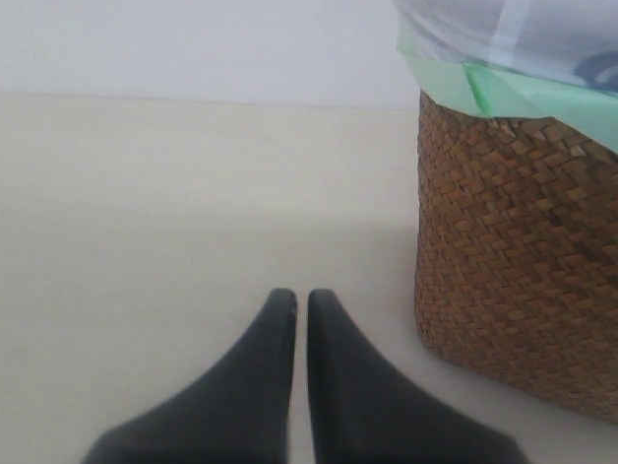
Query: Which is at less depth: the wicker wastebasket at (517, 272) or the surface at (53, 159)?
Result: the wicker wastebasket at (517, 272)
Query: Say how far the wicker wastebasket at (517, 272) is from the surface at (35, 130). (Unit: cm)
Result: 56 centimeters
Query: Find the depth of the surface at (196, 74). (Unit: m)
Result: 0.63 meters
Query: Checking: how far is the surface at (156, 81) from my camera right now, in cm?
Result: 63 centimeters
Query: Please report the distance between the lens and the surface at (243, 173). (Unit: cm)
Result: 51 centimeters
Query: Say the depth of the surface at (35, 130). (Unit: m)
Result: 0.57 meters
